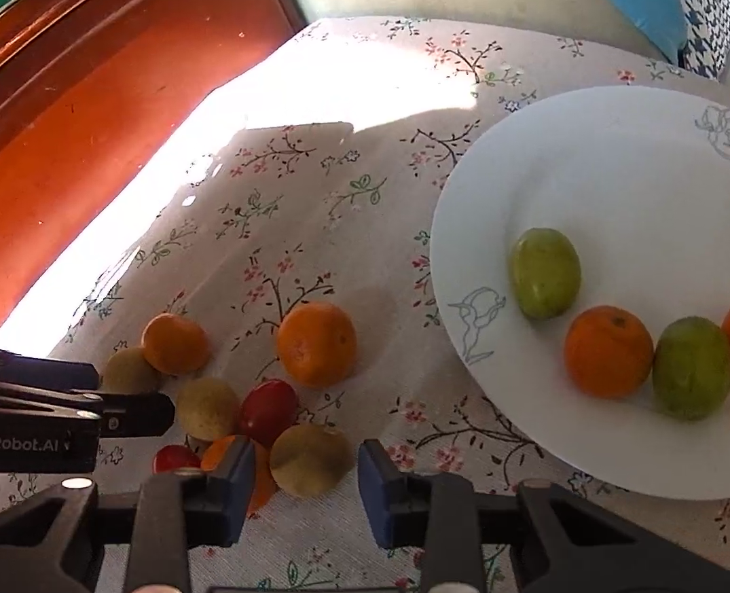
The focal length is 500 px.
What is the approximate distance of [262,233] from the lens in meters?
0.270

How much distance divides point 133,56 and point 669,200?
0.361m

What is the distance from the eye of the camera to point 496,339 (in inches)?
7.01

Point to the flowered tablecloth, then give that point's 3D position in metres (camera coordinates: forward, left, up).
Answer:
[311, 201], at (0.274, 0.029, 0.052)

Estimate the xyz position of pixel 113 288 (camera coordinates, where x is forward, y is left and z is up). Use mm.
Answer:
(286, 155, 7)

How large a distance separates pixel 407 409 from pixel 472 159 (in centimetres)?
12.0

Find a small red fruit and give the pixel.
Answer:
[175, 457]

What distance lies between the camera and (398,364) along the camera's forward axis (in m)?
0.200

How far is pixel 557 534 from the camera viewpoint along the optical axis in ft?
0.225

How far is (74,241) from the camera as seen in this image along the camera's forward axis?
345 mm

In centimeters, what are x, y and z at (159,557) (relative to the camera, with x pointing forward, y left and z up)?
(6.1, 2.9, -3.7)

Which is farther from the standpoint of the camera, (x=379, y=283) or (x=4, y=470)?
(x=379, y=283)

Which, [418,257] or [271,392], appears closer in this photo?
[271,392]

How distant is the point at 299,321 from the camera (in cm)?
19.2

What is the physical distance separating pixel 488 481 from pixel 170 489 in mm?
114

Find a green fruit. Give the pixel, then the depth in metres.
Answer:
(544, 274), 0.172 metres

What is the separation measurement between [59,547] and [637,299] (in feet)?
0.651

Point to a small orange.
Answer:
(219, 452)

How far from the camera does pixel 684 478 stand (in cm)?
12.9

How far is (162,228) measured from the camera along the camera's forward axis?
1.004ft

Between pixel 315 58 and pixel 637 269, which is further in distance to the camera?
pixel 315 58

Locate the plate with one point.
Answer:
(650, 160)

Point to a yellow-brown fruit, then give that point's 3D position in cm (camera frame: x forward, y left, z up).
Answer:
(311, 459), at (16.3, 1.7, -5.5)
